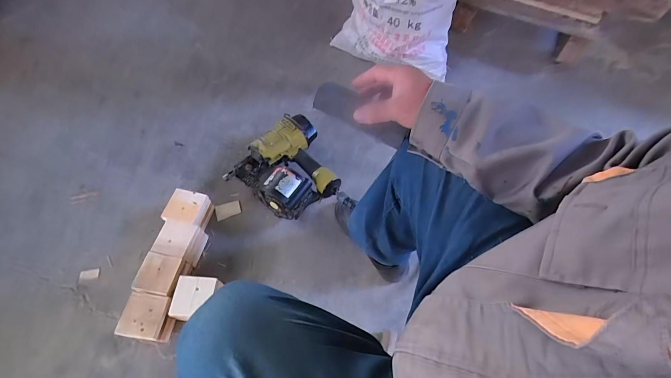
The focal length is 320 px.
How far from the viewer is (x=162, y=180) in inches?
37.83

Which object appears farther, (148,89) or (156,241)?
(148,89)

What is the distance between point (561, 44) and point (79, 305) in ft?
5.887

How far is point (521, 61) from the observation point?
1.275 m

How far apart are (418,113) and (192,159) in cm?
82.9

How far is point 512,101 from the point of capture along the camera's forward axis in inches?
49.71

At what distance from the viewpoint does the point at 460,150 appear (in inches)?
15.21

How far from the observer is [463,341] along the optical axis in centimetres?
24.6

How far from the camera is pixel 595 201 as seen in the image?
25.1 centimetres

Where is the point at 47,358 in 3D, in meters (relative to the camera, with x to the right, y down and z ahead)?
(-0.674, 0.395, 0.742)

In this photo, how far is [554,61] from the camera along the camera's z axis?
48.58 inches

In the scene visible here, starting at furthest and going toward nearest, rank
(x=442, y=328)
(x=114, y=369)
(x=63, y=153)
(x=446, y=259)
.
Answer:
1. (x=63, y=153)
2. (x=114, y=369)
3. (x=446, y=259)
4. (x=442, y=328)

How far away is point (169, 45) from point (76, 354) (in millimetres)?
1003

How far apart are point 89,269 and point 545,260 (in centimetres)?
103.5

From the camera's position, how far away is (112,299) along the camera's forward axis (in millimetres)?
797

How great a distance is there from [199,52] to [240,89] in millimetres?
240

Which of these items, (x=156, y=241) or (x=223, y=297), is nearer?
(x=223, y=297)

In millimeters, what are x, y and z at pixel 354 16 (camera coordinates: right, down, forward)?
(64, -582, 1074)

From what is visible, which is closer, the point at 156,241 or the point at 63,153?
the point at 156,241

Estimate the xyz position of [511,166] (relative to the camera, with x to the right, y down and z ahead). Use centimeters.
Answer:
(20.3, -2.6, 36.7)

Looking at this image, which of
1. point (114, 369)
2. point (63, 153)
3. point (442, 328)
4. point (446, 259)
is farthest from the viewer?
point (63, 153)

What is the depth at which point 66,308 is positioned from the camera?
2.617ft

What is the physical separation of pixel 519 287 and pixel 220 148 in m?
0.965
